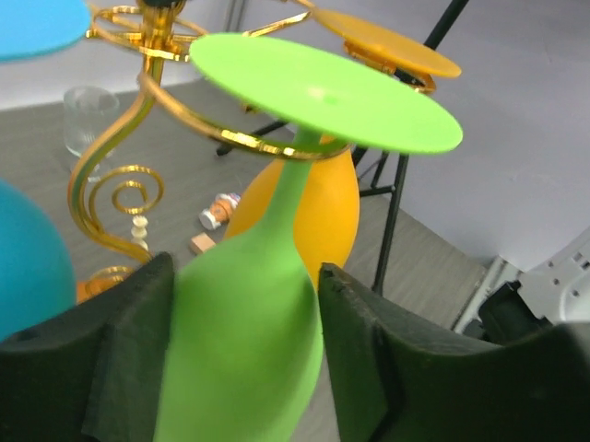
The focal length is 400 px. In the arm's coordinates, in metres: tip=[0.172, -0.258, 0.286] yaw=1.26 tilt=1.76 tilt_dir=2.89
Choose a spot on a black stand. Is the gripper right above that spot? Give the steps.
Black stand: pixel (393, 188)
Going straight down, the gripper lands at: (247, 271)
Gap right in the image ~ 0.238 m
Gap up in the image ~ 0.348 m
Image right, in the arm's axes = (cos(yaw), sin(yaw)) = (cos(1.26), sin(1.26)) = (0.306, 0.952)
Image up, in the arm's axes = (-sin(yaw), cos(yaw)) = (-0.952, 0.306)
Move = gap right * image right + gap up * image up = 0.238 * (0.306, 0.952) + 0.348 * (-0.952, 0.306) = (-0.258, 0.333) m
Goal = tip + move = (0.172, -0.258) + (-0.258, 0.333) = (-0.086, 0.075) m
Distance to move = sqrt((-0.258)**2 + 0.333**2) = 0.421 m
Lined up (within 0.02 m)? 0.421 >= 0.02, so no
